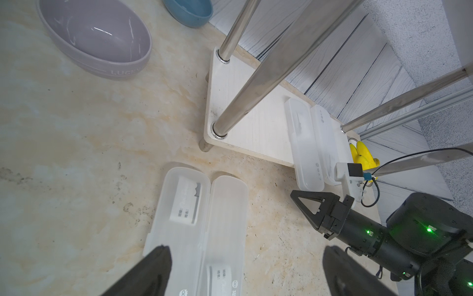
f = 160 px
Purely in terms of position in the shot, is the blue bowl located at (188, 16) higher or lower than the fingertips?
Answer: higher
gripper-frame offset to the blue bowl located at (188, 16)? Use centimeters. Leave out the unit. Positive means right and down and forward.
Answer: (-11.6, -17.8, 37.9)
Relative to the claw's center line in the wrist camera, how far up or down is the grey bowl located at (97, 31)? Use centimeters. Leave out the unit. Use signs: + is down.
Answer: -13.3
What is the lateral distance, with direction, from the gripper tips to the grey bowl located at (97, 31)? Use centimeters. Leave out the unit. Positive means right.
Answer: -21.6
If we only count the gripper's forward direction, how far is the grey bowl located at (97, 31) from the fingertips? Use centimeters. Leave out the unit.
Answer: 23.8
